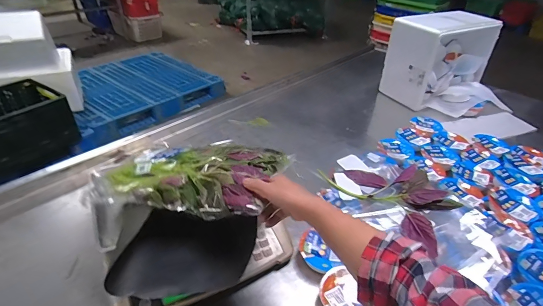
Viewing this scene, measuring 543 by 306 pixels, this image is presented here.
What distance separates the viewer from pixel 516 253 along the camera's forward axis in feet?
2.124

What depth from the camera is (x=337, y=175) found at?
2.878ft

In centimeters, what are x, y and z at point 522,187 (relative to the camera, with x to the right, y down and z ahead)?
(67.0, 9.3, 81.8)

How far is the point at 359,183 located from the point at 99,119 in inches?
80.43

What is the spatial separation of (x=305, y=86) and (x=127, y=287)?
3.465ft

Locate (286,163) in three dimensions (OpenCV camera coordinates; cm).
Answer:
(3.1, 2.1, 65.4)

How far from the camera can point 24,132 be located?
182.7 centimetres

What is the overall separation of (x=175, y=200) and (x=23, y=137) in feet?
5.520

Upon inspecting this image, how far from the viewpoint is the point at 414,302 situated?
33.0 cm

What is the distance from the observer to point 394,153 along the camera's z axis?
981 millimetres

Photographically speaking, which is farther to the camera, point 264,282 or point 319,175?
point 319,175

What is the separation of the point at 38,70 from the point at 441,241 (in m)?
2.381

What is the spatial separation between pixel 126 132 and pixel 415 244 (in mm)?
2421

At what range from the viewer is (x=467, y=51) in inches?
52.18

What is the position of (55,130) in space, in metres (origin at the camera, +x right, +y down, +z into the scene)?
(-1.186, -0.123, 1.932)

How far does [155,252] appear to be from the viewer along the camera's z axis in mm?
542

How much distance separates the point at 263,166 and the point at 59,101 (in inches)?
71.35

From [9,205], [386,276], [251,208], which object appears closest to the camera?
[386,276]

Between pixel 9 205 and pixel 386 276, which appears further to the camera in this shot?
pixel 9 205

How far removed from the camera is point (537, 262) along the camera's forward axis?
2.055 ft

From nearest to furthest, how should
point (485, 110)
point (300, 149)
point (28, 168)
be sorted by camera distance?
point (300, 149) < point (485, 110) < point (28, 168)

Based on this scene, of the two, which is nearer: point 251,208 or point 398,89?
point 251,208

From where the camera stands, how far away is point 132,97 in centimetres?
266.0
